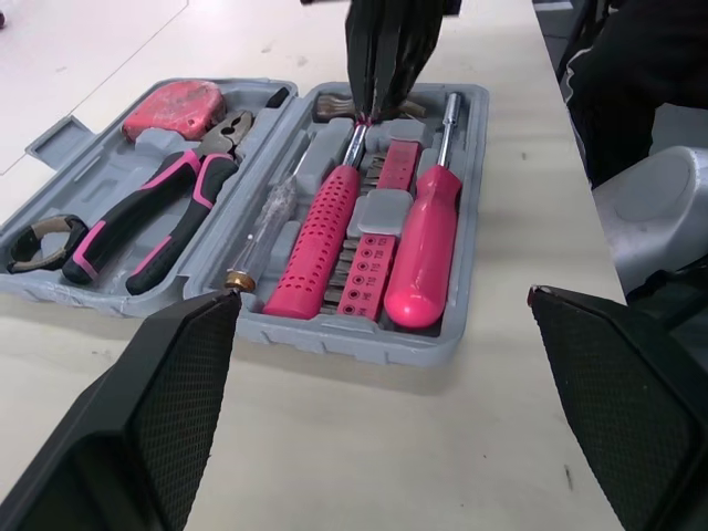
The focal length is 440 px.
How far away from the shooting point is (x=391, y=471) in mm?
149

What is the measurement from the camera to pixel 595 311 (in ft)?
0.257

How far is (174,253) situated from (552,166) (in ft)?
0.679

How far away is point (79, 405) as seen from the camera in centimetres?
5.9

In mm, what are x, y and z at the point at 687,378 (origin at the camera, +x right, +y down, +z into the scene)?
(47, 16, 61)

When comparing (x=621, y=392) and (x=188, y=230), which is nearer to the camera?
(x=621, y=392)

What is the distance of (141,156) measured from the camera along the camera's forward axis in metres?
0.280

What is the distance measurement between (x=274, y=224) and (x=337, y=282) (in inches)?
1.83

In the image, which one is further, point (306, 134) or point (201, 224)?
point (306, 134)

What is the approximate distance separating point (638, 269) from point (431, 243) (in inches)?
9.54

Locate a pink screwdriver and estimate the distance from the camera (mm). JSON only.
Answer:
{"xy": [425, 248], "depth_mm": 178}

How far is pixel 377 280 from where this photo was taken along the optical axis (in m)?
0.180

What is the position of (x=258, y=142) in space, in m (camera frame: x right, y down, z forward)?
(-0.055, -0.072, 0.256)

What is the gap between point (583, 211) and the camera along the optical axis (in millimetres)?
221

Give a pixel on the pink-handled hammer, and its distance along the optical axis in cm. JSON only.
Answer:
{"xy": [321, 239], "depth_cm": 20.0}

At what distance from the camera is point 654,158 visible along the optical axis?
333 millimetres

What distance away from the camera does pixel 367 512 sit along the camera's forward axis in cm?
14.2

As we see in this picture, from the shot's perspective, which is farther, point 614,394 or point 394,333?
point 394,333

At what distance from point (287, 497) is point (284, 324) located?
5.9 cm
